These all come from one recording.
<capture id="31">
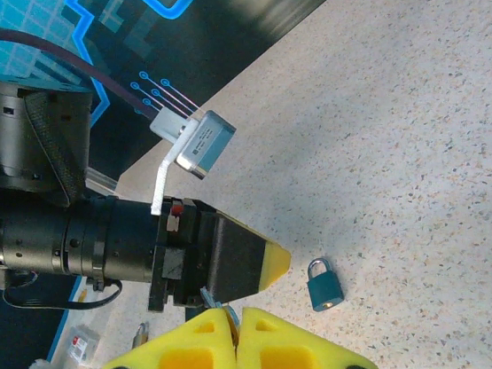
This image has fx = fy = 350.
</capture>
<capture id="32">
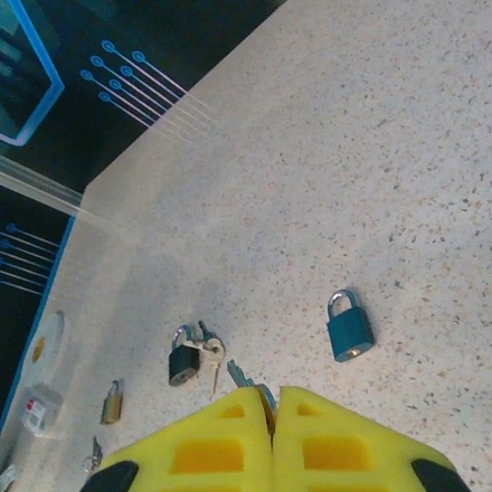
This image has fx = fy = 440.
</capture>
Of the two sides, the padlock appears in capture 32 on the right.
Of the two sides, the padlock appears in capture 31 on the right.
